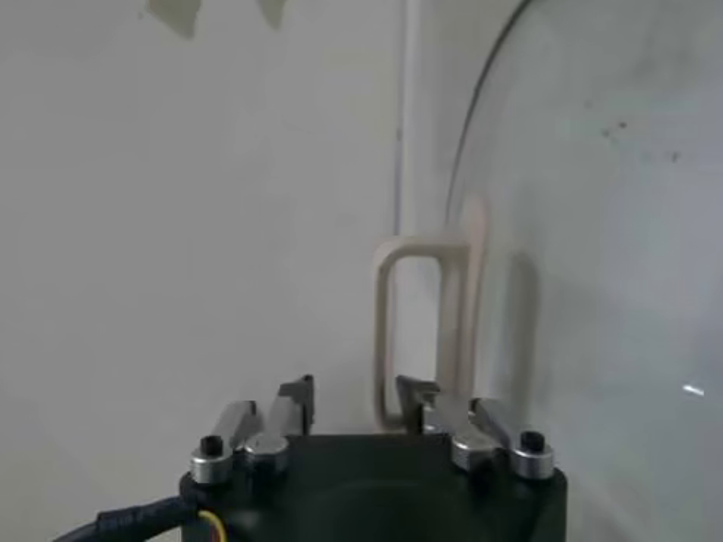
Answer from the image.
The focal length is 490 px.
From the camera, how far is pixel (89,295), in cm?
61.8 centimeters

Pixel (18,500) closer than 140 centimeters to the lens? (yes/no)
yes

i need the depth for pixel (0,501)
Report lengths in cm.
66.4 centimeters

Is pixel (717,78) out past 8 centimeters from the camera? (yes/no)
yes

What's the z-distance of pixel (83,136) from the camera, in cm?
58.2 centimeters

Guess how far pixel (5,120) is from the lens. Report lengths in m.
0.571 meters

